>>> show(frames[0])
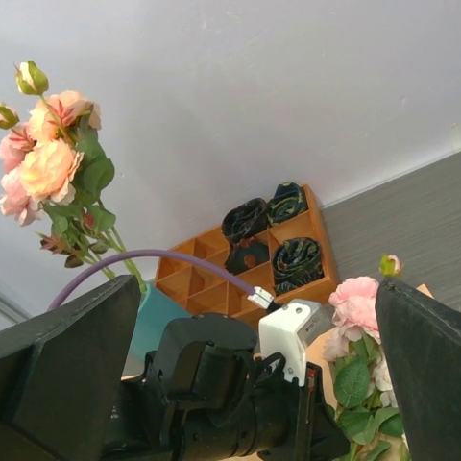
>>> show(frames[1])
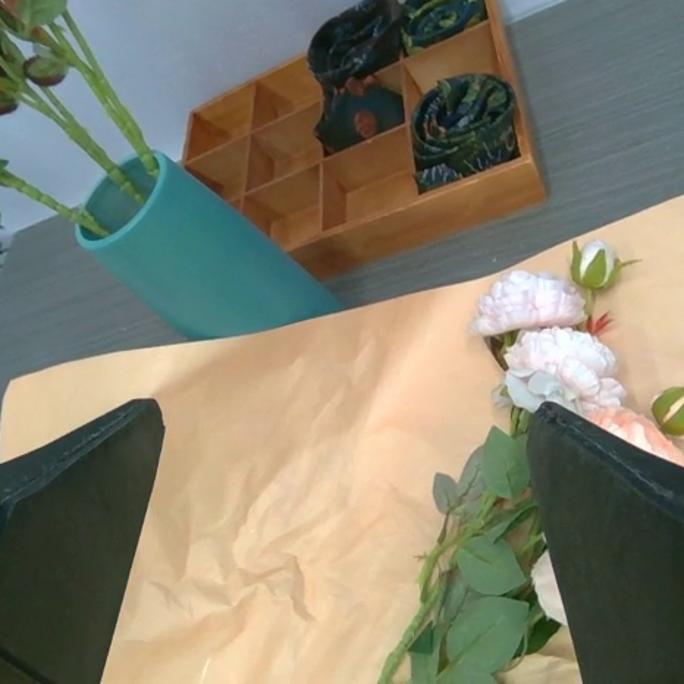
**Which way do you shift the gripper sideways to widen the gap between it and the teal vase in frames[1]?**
right

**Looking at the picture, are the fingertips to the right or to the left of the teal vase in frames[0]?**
right

